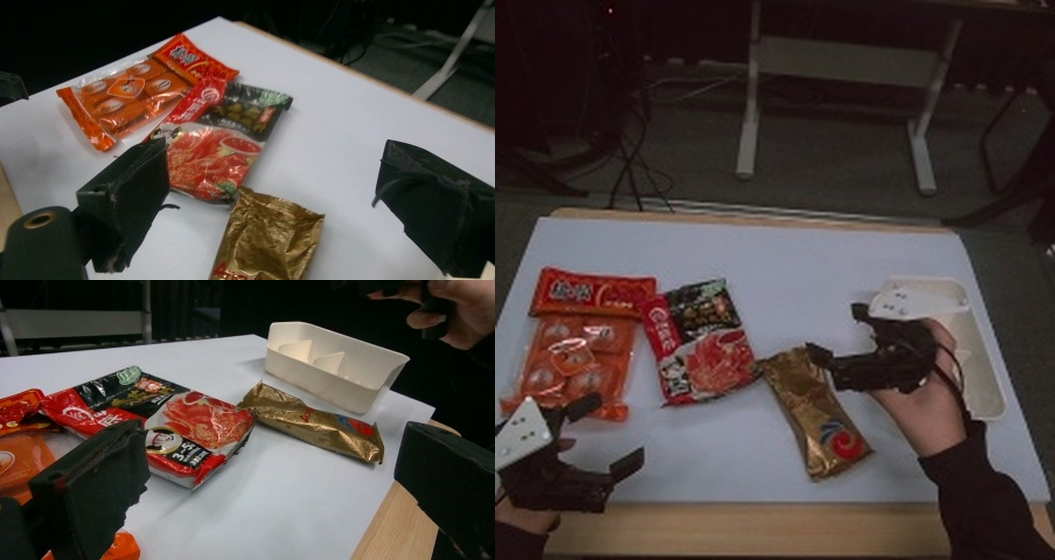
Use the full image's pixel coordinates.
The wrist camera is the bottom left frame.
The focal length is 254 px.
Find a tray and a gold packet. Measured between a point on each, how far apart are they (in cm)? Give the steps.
Tray: at (339, 367), depth: about 52.7 cm
Gold packet: at (315, 424), depth: about 31.8 cm
Gap in the image plane: about 15.6 cm
Depth gap = 52.7 - 31.8 = 20.9 cm
Straight-line distance = sqrt(gap in the image plane^2 + depth gap^2) = sqrt(15.6^2 + 20.9^2) = 26.1 cm
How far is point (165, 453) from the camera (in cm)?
21.4
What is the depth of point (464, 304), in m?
0.26
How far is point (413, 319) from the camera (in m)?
0.30
